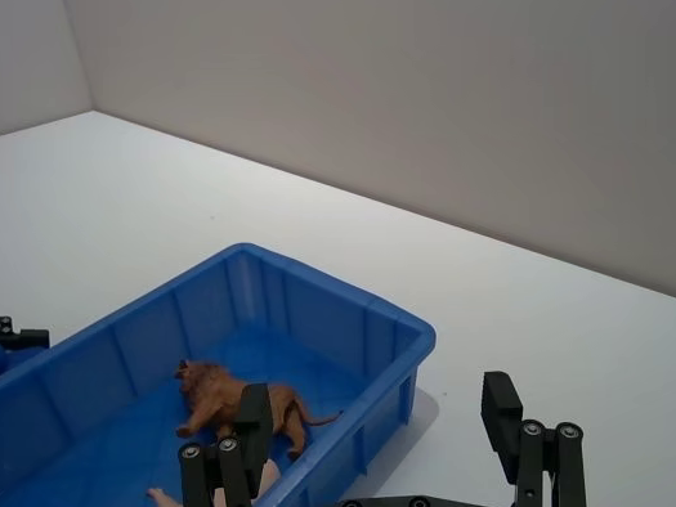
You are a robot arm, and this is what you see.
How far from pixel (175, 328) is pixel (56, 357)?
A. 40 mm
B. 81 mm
B
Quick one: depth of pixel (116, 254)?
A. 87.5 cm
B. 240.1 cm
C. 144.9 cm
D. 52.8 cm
D
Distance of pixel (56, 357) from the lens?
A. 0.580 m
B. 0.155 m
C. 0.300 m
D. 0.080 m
C
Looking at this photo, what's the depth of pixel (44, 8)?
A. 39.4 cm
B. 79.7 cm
B
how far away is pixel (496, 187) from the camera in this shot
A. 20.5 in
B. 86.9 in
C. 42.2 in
A
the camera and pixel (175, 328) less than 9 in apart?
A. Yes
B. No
B
